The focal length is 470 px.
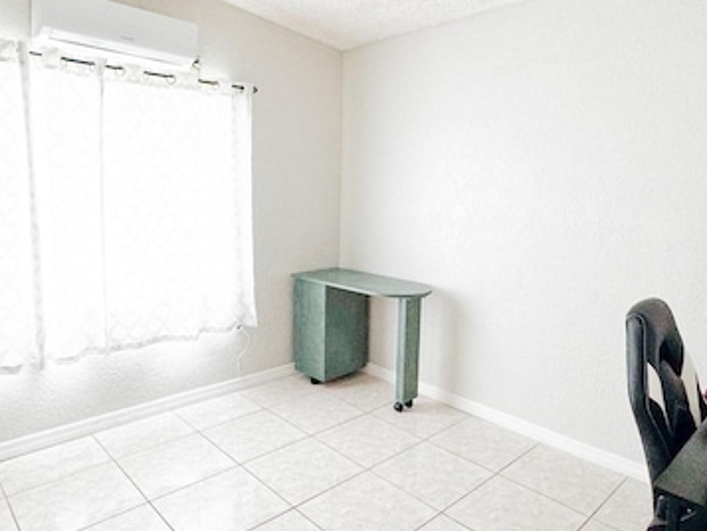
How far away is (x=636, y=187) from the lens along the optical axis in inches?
85.8

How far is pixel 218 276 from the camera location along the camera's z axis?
2914 millimetres

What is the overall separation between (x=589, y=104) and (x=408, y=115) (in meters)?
1.17

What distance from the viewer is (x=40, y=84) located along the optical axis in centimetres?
217

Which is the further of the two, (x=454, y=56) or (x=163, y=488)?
(x=454, y=56)

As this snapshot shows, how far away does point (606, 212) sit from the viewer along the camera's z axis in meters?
2.28

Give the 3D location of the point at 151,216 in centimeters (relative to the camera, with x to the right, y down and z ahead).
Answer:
(-112, -29, 259)

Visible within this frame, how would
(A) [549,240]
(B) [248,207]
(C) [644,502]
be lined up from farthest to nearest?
(B) [248,207]
(A) [549,240]
(C) [644,502]

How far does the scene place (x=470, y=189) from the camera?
111 inches

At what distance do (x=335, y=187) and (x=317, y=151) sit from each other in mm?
325

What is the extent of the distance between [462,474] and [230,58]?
269 centimetres

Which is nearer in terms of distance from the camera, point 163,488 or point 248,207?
point 163,488

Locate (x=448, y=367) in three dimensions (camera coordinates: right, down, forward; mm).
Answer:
(616, 635, 3039)

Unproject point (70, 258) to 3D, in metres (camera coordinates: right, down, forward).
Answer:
(-1.42, -0.05, 2.36)

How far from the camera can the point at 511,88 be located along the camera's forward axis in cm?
256

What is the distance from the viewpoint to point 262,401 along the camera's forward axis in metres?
3.04

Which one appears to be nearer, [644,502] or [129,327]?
[644,502]

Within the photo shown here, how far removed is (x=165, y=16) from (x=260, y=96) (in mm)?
759

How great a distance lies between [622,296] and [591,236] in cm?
32

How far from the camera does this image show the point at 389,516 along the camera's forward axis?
6.56ft

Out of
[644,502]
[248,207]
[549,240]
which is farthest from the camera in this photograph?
[248,207]

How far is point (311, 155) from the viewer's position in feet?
11.1

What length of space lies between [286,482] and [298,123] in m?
2.27
